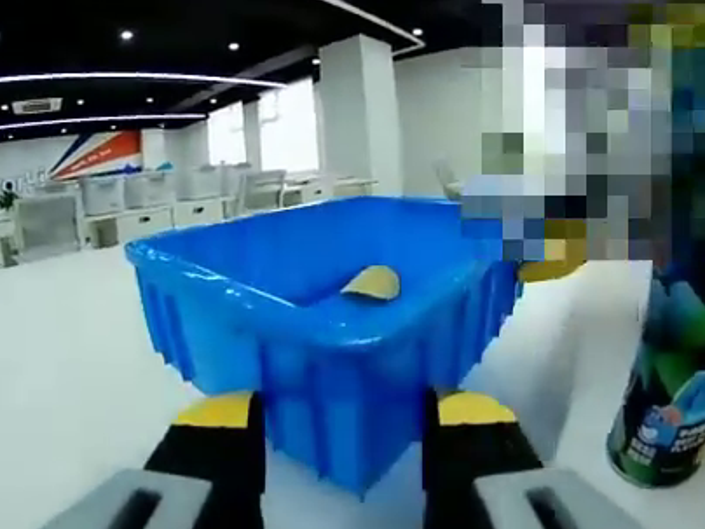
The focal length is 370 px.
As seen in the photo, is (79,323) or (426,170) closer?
(79,323)

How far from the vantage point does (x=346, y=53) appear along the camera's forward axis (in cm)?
404.4

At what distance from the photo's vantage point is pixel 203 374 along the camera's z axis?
5.71 inches

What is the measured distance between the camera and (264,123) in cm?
584.2

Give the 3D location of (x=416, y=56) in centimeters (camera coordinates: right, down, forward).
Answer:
(91.8, -287.2, 451.2)

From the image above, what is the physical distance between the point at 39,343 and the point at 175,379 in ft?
0.665

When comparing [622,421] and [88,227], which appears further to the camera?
[88,227]

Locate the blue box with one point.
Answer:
[323, 315]

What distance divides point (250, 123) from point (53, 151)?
13.507 feet

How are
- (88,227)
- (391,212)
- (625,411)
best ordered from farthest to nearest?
(88,227) > (391,212) > (625,411)

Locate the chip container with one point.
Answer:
(690, 376)

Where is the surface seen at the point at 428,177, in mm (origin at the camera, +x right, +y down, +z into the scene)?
(1017, -1145, 4740)

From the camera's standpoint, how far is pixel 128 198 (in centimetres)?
197.3

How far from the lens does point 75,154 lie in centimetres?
547.8

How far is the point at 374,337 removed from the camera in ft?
0.274

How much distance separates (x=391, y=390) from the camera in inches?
3.73

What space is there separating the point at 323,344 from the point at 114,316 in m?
0.418

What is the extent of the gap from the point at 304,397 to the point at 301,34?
4.914 metres

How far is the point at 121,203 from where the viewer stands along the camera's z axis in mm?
1922
